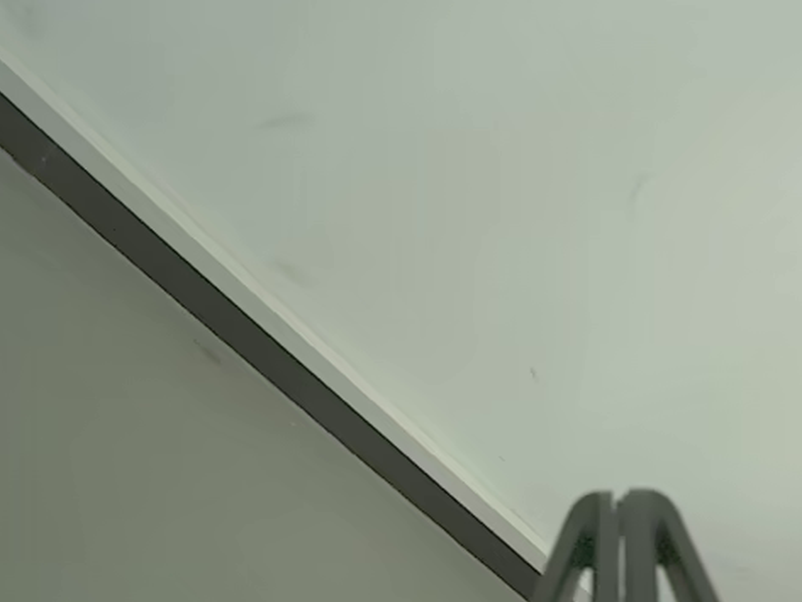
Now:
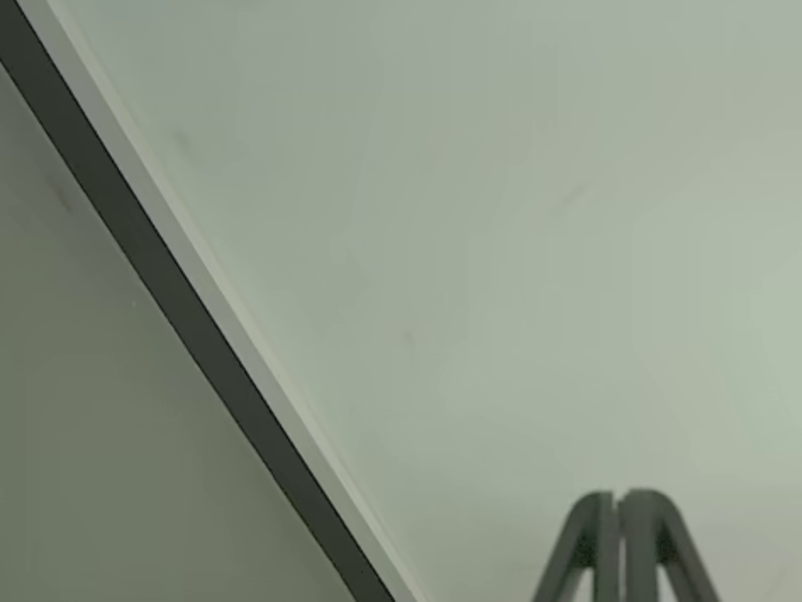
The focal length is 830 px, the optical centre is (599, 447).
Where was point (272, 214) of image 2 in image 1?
[380, 306]
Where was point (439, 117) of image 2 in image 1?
[494, 164]
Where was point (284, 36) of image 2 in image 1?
[338, 145]
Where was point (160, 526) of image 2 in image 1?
out of view
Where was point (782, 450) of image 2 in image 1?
out of view
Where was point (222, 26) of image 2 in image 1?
[287, 157]
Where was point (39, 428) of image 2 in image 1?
[246, 554]
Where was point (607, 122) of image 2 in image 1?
[647, 108]
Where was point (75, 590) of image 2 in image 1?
out of view
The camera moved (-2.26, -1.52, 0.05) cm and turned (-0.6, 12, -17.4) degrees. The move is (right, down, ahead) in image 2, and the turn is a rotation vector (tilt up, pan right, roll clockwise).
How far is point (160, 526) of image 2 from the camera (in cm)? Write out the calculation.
Match in image 1: out of view, so can't triangulate
Depth by eye ≈ 66.0 cm
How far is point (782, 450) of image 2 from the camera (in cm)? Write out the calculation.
Match in image 1: out of view, so can't triangulate
Depth by eye ≈ 73.0 cm
